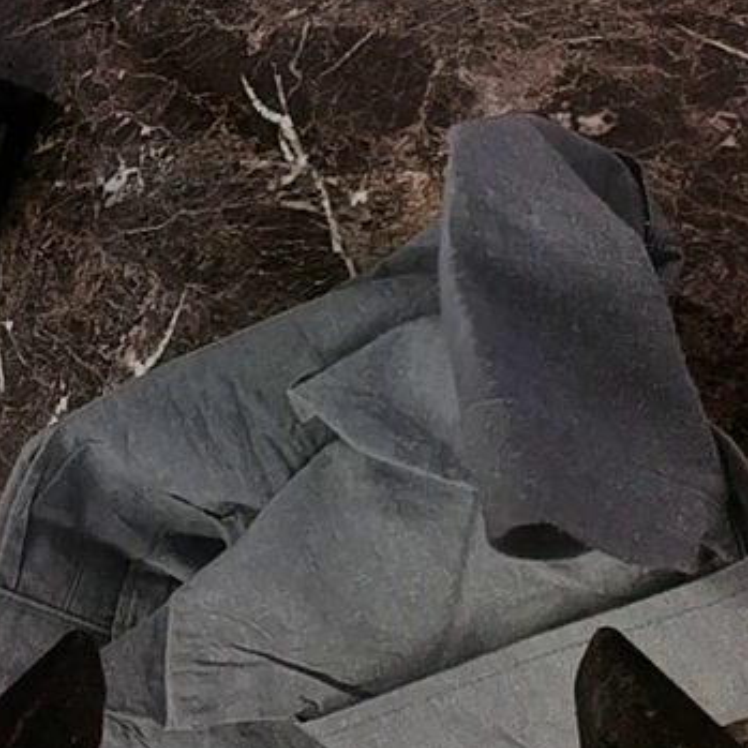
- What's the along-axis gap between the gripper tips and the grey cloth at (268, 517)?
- 128 millimeters
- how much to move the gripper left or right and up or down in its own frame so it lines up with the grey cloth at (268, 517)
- 25 millimeters to the left, 87 millimeters down
